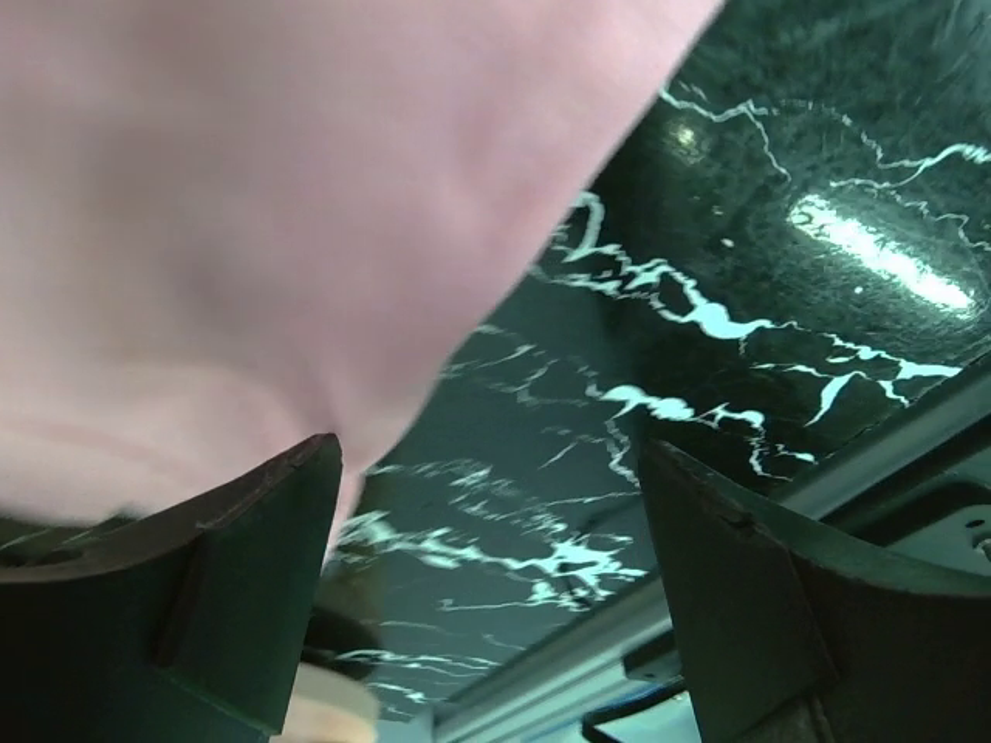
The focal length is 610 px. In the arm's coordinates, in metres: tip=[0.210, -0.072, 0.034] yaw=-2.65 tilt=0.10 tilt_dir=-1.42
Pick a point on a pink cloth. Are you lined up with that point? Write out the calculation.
Pink cloth: at (270, 202)
Going straight down, the gripper lands at: (488, 388)
Gap right in the picture ≈ -0.045 m
Gap up in the picture ≈ 0.058 m
Picture right, in the arm's axes = (cos(yaw), sin(yaw)) = (cos(-2.65), sin(-2.65)) = (-0.882, -0.472)
Picture up, in the arm's axes = (-sin(yaw), cos(yaw)) = (0.472, -0.882)
Move = gap right × picture right + gap up × picture up = -0.045 × (-0.882, -0.472) + 0.058 × (0.472, -0.882) = (0.067, -0.030) m
New position = tip + move = (0.210, -0.072) + (0.067, -0.030) = (0.277, -0.102) m
Length of the move = √(0.067² + (-0.030)²) = 0.073 m
Lined up (within 0.02 m)? 0.073 ≥ 0.02, so no
